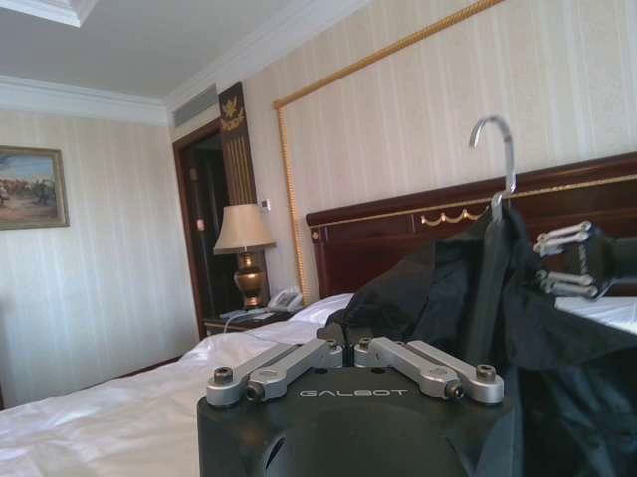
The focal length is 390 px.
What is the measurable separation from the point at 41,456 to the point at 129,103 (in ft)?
11.049

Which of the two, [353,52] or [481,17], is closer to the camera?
[481,17]

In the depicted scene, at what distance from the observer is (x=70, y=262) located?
123.20 inches

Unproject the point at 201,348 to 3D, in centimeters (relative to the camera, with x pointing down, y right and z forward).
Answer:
(47.6, -54.0, 177.5)

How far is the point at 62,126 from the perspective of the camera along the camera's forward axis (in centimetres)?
315.9

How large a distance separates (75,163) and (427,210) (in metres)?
2.884

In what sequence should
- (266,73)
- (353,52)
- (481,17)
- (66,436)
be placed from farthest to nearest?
(266,73)
(353,52)
(481,17)
(66,436)

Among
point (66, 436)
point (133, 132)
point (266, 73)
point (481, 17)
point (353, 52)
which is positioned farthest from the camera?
point (133, 132)

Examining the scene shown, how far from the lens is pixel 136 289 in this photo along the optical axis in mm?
3487

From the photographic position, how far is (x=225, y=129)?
3.140 meters

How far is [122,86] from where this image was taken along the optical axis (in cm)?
333.2

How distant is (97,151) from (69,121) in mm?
298

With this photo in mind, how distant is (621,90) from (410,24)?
40.22 inches

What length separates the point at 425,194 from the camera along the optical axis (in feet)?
6.490

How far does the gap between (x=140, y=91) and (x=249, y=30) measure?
4.444 feet

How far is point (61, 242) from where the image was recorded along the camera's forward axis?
10.149ft

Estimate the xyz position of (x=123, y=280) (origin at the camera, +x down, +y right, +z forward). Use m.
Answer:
(0.326, -1.724, 3.417)

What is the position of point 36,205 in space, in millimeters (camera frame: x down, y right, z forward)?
(-296, -2184, 2981)

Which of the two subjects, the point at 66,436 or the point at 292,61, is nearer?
the point at 66,436

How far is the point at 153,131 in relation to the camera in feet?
12.178

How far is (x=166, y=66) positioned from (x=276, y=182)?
1.341m

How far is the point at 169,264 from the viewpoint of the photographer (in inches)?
146.51
